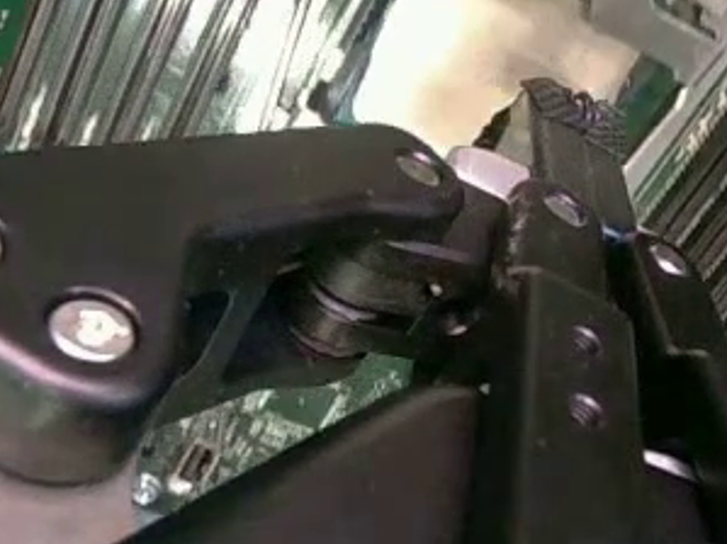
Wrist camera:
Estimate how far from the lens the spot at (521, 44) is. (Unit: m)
0.165

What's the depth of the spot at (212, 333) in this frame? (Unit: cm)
9.8

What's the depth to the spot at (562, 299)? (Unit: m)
0.096

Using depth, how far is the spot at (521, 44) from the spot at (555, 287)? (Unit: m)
0.079

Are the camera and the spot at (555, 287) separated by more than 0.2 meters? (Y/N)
N.

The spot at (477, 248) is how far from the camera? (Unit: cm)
11.5

